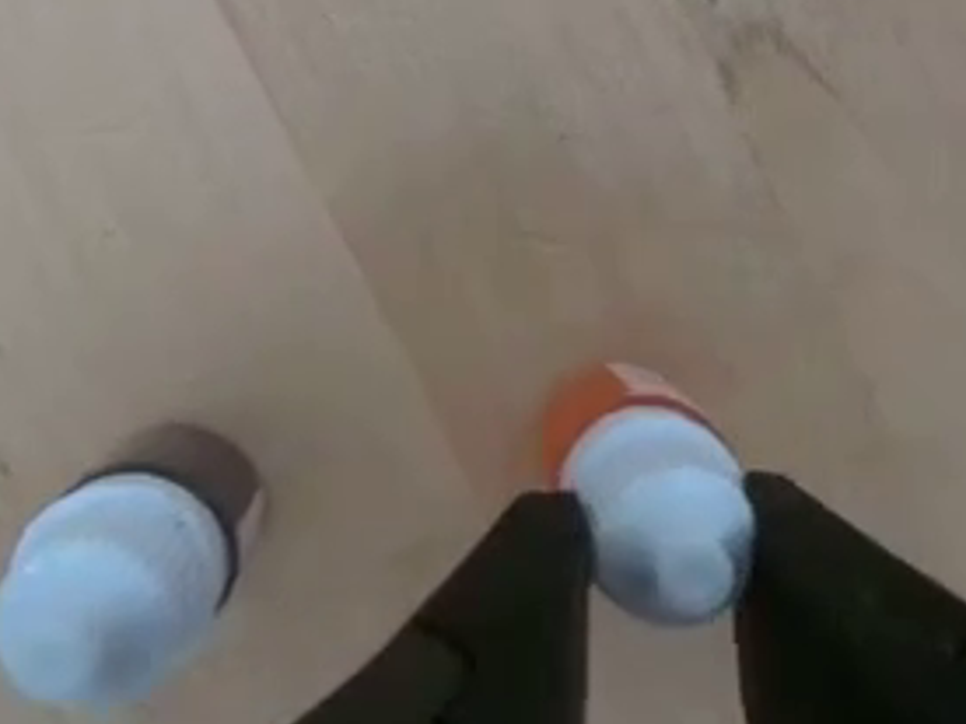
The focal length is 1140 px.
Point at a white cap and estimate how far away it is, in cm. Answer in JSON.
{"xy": [110, 589], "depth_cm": 8.7}
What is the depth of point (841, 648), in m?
0.075
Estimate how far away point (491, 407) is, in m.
0.129
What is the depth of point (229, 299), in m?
0.125
